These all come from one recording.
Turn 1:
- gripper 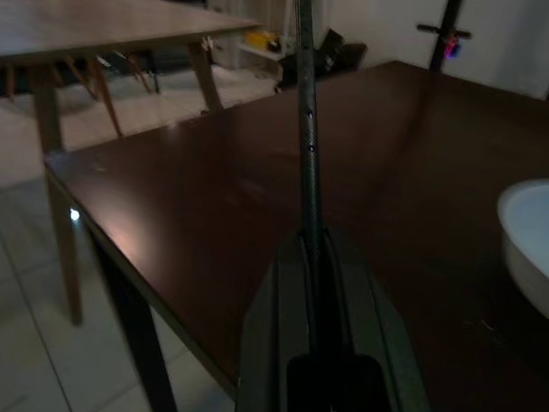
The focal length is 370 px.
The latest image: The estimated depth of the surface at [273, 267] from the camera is 3.4 inches.
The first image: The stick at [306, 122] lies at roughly 4.3 inches from the camera.
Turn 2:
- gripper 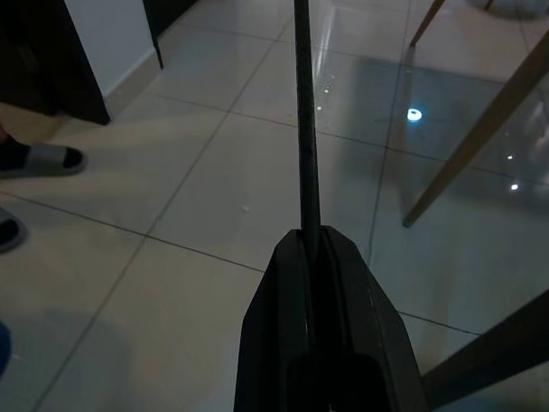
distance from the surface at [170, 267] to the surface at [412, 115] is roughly 34.9 inches
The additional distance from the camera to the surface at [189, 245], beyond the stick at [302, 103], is 29.9 inches.
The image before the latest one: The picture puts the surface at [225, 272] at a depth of 9.8 inches.
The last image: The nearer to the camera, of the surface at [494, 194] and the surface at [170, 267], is the surface at [170, 267].
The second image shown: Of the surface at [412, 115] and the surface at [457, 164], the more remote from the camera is the surface at [412, 115].
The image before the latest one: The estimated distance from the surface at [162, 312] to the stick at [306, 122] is 7.2 inches.
